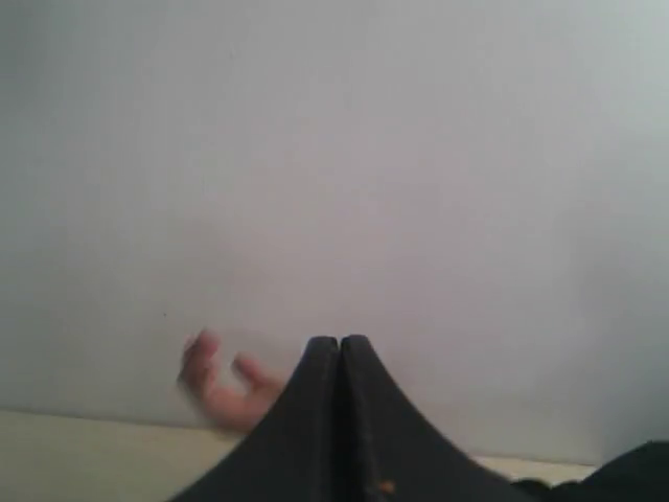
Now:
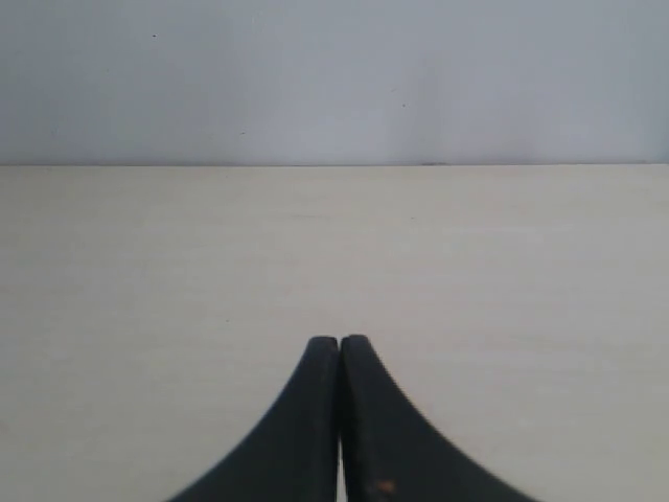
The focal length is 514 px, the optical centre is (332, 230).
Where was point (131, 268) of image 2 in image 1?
out of view
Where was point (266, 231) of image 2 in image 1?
out of view
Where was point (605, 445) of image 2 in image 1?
out of view
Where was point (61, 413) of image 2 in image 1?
out of view
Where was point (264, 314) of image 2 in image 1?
out of view
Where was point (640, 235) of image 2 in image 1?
out of view
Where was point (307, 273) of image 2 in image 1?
out of view
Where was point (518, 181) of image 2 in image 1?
hidden
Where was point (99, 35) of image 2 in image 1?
[120, 318]
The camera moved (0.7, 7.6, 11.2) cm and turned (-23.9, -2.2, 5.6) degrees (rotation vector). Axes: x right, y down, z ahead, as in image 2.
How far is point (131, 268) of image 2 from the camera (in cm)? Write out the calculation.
Match in image 1: out of view, so can't triangulate
Depth ≈ 48.9 cm
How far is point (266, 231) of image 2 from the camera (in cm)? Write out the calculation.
Match in image 1: out of view, so can't triangulate
Depth ≈ 54.9 cm
